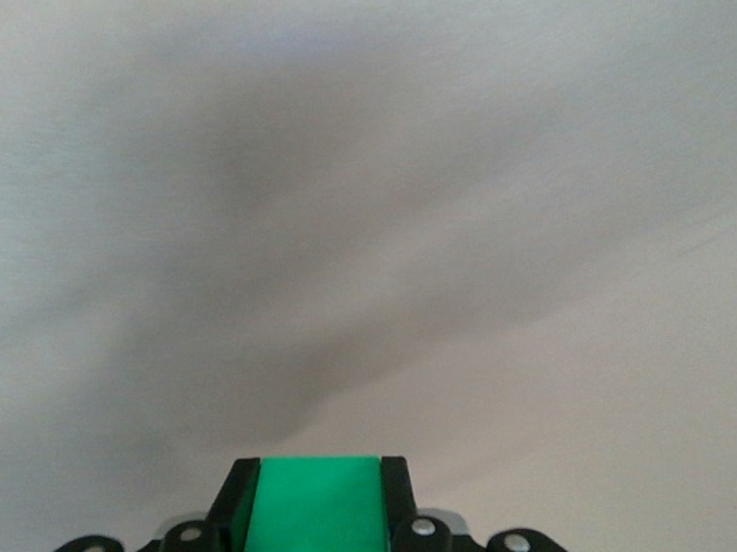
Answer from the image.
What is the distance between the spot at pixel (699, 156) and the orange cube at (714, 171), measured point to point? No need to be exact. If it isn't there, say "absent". absent
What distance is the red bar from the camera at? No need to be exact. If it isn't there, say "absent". absent
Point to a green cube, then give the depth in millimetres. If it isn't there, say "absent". (315, 526), 132 mm
